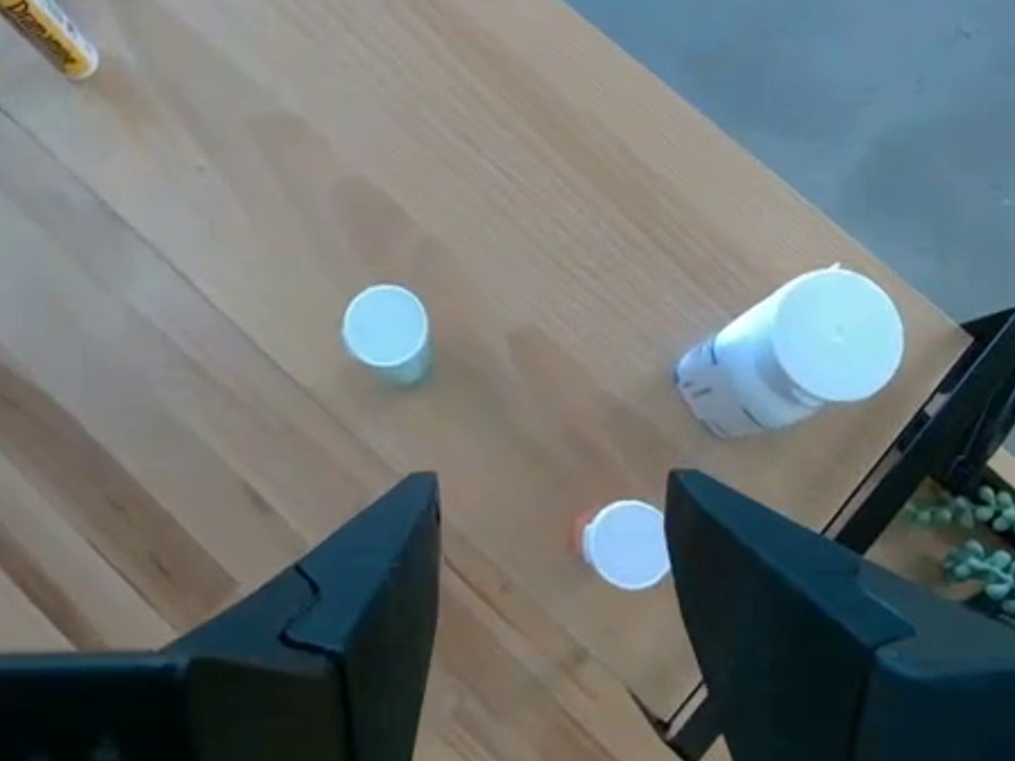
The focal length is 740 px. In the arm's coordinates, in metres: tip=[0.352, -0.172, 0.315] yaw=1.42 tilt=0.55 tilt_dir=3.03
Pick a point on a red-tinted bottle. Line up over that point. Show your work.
Red-tinted bottle: at (626, 544)
Where the gripper would land: (534, 512)
Error right in the image ≈ 0.026 m
Error up in the image ≈ -0.010 m
Image right, in the arm's axes = (cos(yaw), sin(yaw)) = (cos(1.42), sin(1.42)) = (0.150, 0.989)
Image up, in the arm's axes = (-sin(yaw), cos(yaw)) = (-0.989, 0.150)
Move = error right × image right + error up × image up = 0.026 × (0.150, 0.989) + (-0.010) × (-0.989, 0.150) = (0.014, 0.024) m
New position = tip + move = (0.352, -0.172) + (0.014, 0.024) = (0.366, -0.148) m
Length of the move = √(0.014² + 0.024²) = 0.028 m
Lined up before moving (within 0.02 m)? 0.028 ≥ 0.02, so no
